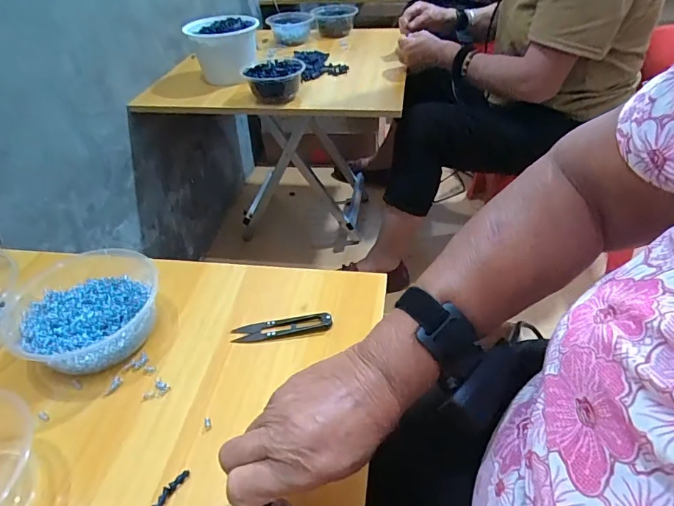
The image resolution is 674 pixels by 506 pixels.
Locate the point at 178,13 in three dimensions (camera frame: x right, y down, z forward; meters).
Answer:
(-0.378, -0.572, 1.061)

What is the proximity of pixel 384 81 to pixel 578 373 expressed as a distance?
0.897m

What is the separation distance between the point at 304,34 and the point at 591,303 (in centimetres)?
119.2

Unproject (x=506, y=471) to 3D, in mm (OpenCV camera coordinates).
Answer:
(109, 140, 285)

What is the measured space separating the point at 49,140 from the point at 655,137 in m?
0.852

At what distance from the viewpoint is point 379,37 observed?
1.279 metres

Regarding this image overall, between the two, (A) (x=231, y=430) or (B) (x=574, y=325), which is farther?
(A) (x=231, y=430)

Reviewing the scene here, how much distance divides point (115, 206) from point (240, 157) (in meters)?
0.746

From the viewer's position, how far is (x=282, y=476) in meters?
0.260

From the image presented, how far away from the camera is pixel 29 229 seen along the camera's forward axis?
0.722 m

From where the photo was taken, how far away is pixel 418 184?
1.028 meters

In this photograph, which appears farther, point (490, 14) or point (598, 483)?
point (490, 14)

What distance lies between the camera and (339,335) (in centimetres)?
45.2

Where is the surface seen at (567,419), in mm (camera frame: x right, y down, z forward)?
(111, 80, 213)

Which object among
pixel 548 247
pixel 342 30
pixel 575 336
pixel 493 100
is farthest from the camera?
pixel 342 30

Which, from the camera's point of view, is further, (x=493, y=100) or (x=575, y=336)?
(x=493, y=100)

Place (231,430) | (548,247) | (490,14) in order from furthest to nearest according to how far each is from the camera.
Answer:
1. (490,14)
2. (231,430)
3. (548,247)

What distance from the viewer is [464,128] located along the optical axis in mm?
999

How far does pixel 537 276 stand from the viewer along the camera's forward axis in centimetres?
31.8

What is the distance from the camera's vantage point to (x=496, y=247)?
31.3cm

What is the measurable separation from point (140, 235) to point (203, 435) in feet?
2.418

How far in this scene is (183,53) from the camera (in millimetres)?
1116

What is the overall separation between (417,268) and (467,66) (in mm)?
557
